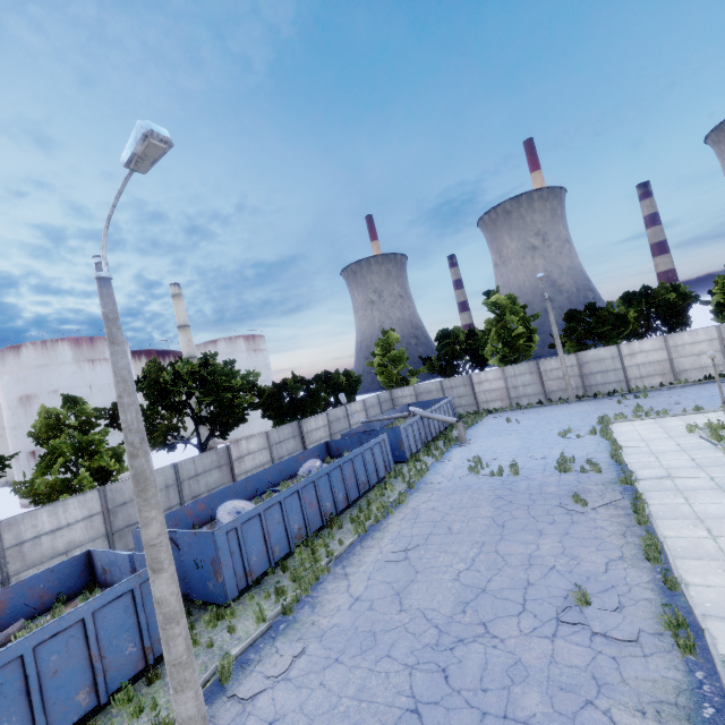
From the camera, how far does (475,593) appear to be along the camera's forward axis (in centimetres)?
877

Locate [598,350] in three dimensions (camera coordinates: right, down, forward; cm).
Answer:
(1880, -95, 2886)

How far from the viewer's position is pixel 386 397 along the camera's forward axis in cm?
3709

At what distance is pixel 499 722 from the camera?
5.64 meters

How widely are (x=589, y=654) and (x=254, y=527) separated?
364 inches

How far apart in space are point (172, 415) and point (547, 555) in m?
23.3

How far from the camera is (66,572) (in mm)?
10859

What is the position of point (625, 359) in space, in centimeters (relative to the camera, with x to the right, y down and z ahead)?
(2038, -22, 2805)

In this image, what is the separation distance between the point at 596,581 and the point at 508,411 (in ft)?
79.5

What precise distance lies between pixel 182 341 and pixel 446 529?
167ft

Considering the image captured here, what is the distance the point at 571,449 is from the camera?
1770 cm

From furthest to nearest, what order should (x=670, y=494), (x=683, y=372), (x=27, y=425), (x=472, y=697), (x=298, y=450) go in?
1. (x=27, y=425)
2. (x=683, y=372)
3. (x=298, y=450)
4. (x=670, y=494)
5. (x=472, y=697)

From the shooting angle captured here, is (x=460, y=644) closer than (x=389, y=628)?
Yes

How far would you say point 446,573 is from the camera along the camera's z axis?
32.2ft

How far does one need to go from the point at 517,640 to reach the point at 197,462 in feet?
51.1

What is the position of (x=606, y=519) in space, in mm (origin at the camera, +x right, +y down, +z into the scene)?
(7213, 4636, 10711)

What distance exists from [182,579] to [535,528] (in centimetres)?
1110

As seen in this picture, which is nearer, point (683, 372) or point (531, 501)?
point (531, 501)

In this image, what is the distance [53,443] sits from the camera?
57.6 ft

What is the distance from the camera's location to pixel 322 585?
35.0 ft

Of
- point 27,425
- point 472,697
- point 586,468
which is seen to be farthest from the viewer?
point 27,425

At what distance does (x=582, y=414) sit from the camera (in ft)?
79.8

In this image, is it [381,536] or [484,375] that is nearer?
[381,536]
